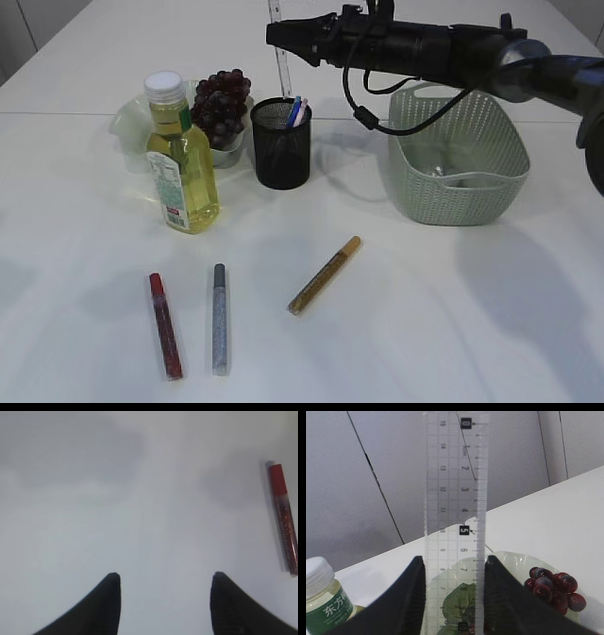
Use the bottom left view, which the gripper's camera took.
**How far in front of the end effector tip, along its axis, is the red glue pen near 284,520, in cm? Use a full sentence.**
Depth-wise, along the approach, the red glue pen near 284,520 lies in front of the fingers by 15.5 centimeters.

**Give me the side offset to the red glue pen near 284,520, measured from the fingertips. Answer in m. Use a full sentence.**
To line the gripper up with the red glue pen near 284,520, it needs to move 0.129 meters right.

